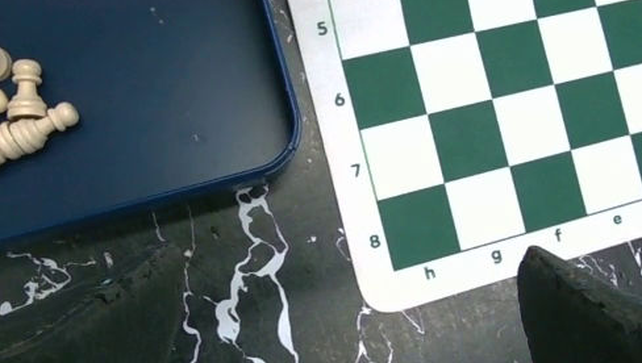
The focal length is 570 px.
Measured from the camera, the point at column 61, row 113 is 10.6 in away.
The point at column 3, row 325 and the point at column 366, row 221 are 8.2 in apart.
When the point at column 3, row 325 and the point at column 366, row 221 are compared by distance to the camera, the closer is the point at column 3, row 325.
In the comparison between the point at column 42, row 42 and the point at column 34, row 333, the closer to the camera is the point at column 34, row 333.
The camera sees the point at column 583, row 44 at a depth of 12.0 in.
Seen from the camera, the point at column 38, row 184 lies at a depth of 10.9 in.
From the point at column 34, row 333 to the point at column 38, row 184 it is 8.3 in.
